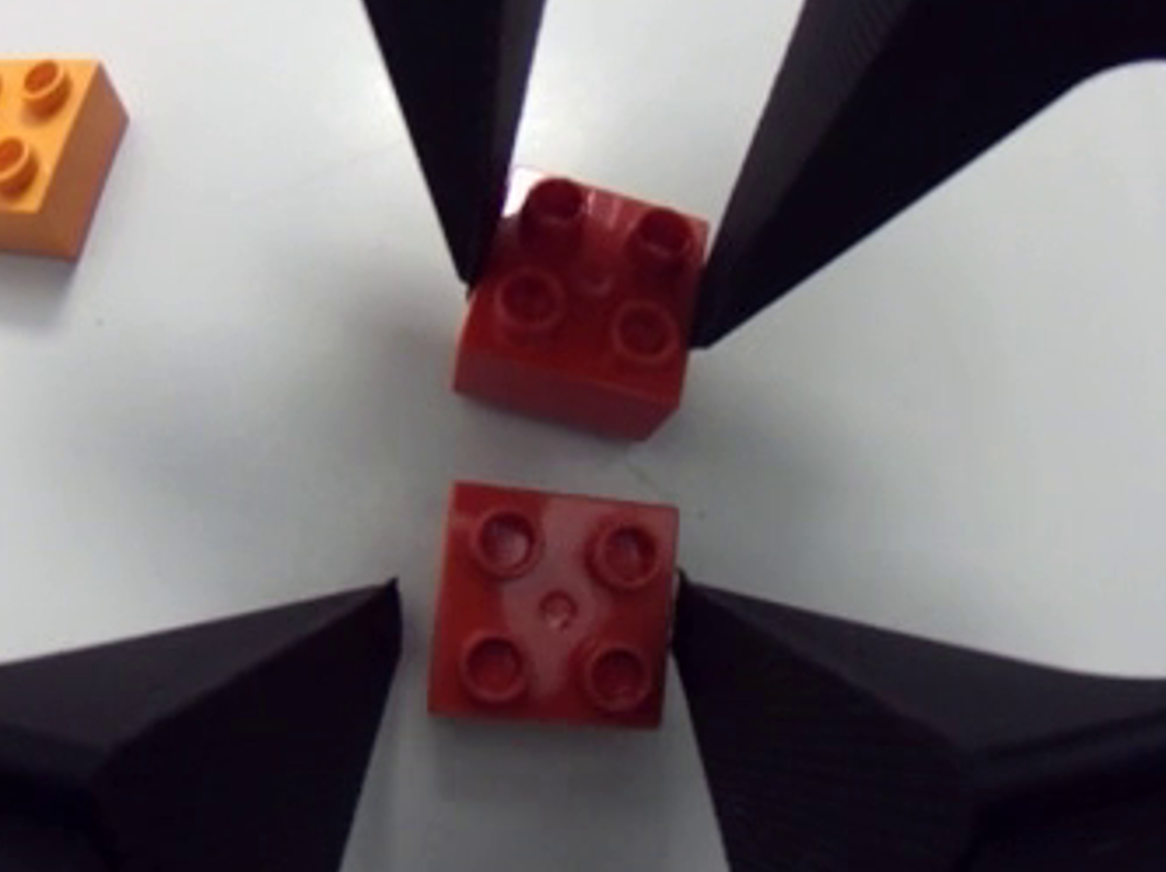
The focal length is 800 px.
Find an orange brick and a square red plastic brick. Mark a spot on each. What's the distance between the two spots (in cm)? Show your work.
Orange brick: pixel (26, 134), depth ≈ 10.6 cm
Square red plastic brick: pixel (554, 597), depth ≈ 10.2 cm
Gap across the image ≈ 10.9 cm
Depth gap = 10.6 - 10.2 = 0.4 cm
Straight-line distance = √(gap across the image² + depth gap²) = √(10.9² + 0.4²) = 10.9 cm
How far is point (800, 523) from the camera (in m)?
0.129
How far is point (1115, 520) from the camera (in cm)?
13.8
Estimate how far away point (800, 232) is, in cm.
8.4
